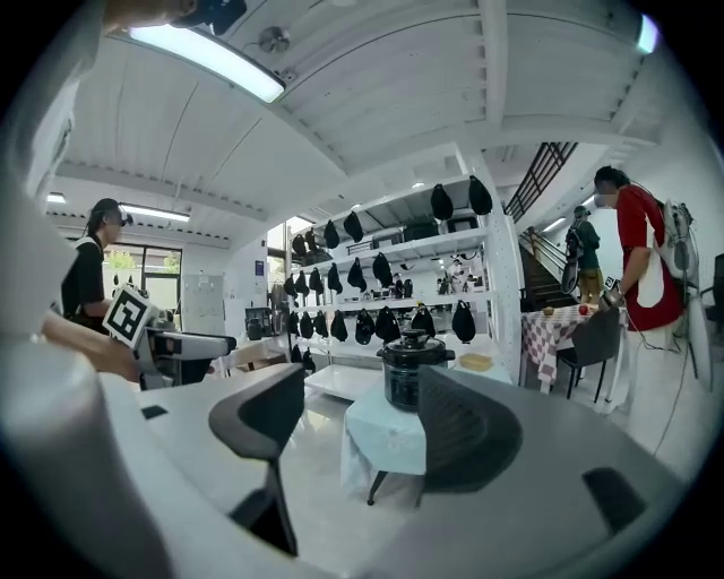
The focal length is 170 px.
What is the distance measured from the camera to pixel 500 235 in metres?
0.899

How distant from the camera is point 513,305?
33.84 inches

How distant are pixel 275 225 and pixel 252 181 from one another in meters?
1.134

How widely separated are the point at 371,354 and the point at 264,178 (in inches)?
107.22

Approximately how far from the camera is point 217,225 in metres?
3.104

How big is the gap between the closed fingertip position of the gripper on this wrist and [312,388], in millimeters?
1945

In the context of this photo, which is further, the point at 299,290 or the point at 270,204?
the point at 270,204

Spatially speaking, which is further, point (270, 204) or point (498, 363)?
point (270, 204)

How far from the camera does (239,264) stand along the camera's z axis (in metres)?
4.175

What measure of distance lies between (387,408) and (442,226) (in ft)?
4.259

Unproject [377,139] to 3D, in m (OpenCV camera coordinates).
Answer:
(0.211, -1.766, 1.701)

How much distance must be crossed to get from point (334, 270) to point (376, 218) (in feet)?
2.338

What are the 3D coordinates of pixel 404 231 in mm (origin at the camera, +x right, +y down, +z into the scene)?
(383, -461, 1406)

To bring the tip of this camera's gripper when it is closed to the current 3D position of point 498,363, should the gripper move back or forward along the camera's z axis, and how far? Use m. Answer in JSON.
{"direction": "forward", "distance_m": 0.612}

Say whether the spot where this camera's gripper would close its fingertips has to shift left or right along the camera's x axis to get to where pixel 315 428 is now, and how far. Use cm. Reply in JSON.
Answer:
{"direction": "left", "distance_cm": 37.0}

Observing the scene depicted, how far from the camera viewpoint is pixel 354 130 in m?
1.550

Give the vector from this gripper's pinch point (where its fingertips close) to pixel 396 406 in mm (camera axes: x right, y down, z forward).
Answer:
(145, 407, 449)

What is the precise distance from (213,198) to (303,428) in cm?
348.2

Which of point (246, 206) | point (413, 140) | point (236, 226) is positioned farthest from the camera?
point (236, 226)

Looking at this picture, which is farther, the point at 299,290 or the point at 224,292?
the point at 224,292

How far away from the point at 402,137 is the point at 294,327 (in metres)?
2.537

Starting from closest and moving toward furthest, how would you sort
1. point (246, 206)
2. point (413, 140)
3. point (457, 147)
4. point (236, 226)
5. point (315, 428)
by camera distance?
point (315, 428)
point (457, 147)
point (413, 140)
point (246, 206)
point (236, 226)

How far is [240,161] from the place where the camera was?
163.3 cm

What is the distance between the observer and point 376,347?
1324mm

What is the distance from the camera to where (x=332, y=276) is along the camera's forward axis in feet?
4.850

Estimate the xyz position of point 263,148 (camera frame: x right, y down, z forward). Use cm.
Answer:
(-115.0, -161.7, 154.1)

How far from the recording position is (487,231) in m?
0.943
